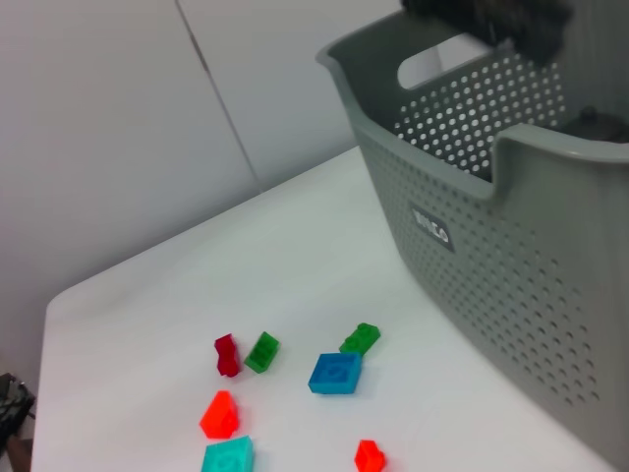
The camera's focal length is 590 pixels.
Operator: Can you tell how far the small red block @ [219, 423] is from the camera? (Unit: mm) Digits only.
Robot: 422
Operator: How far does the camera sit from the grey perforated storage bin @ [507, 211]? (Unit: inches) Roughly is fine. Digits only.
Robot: 10
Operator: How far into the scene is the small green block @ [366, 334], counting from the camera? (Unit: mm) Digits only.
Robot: 453
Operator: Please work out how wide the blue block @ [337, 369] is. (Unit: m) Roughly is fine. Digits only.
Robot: 0.03
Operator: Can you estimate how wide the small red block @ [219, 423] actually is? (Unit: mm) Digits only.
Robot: 25
